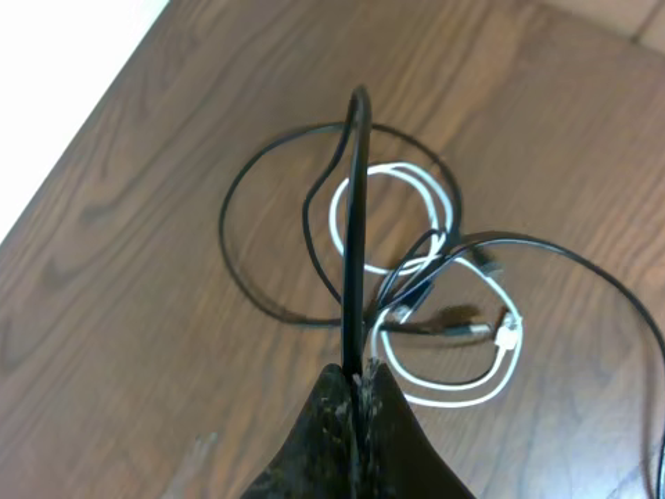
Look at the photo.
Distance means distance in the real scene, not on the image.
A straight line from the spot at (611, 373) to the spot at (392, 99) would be 28 cm long.
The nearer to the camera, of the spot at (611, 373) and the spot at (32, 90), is the spot at (611, 373).
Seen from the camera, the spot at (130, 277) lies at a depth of 44 cm.
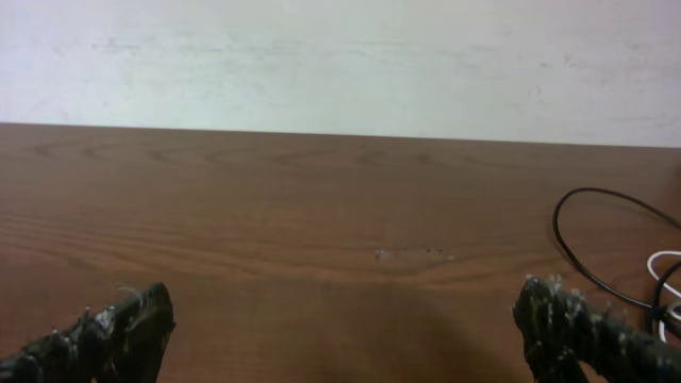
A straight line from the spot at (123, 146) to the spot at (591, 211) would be 69 cm long.
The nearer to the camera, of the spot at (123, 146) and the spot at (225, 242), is the spot at (225, 242).
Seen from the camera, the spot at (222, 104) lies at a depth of 59 cm.
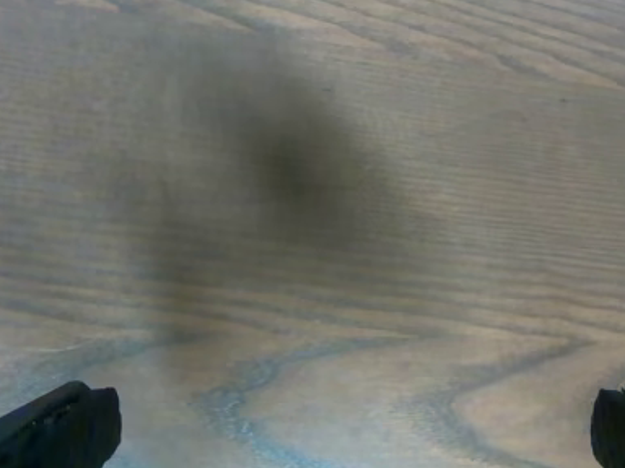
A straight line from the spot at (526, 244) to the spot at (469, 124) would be 8 cm long.
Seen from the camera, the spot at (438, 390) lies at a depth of 28 cm.
